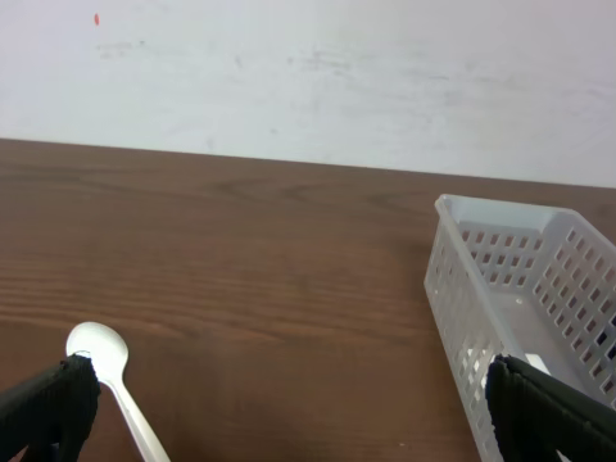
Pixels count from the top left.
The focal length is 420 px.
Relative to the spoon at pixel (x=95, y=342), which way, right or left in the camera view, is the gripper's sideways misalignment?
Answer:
Right.
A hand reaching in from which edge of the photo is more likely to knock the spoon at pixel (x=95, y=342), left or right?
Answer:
Left.
